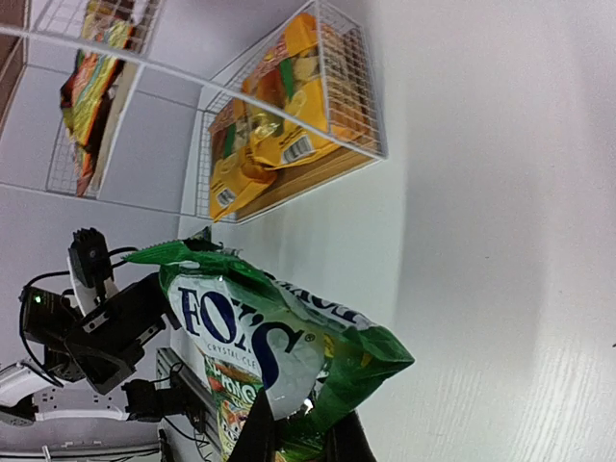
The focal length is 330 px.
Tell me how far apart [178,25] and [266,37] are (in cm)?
19.2

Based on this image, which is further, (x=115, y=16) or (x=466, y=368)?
(x=466, y=368)

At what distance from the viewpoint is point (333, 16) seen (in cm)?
33.8

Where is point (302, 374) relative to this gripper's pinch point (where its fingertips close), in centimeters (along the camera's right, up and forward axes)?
(0.1, 1.8, -1.9)

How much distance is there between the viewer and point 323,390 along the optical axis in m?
0.072

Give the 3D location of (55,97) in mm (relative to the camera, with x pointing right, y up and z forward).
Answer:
(-594, 324, 602)

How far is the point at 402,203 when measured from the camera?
12.11 inches

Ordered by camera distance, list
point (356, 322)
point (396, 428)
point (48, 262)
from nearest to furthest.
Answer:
point (356, 322), point (396, 428), point (48, 262)

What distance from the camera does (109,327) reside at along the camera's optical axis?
0.285 m

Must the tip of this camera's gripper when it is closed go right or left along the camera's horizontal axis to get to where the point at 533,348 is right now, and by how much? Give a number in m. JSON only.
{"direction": "right", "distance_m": 0.174}

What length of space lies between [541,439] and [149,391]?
670 millimetres

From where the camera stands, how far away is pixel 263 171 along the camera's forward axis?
16.41 inches

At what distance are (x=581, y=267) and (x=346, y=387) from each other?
21.6 cm

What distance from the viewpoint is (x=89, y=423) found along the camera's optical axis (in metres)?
0.640

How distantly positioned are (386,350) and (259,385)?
3.9 centimetres

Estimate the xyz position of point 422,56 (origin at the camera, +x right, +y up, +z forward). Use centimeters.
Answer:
(12.7, 18.3, 29.7)

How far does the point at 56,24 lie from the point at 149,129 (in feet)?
1.231

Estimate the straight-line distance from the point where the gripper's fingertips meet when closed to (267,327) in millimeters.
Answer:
31

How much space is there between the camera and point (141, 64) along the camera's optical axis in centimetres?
17.6

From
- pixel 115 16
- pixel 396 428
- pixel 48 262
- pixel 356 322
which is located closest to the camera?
pixel 356 322

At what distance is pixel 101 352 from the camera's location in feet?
0.806

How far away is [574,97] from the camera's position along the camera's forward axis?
0.592 feet

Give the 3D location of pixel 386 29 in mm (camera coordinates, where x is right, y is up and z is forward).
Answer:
(102, 243, 337)

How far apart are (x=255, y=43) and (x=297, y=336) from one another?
702 millimetres

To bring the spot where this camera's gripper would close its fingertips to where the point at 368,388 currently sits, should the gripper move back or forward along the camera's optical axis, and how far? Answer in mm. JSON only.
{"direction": "back", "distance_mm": 24}

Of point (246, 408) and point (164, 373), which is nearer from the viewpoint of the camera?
point (246, 408)
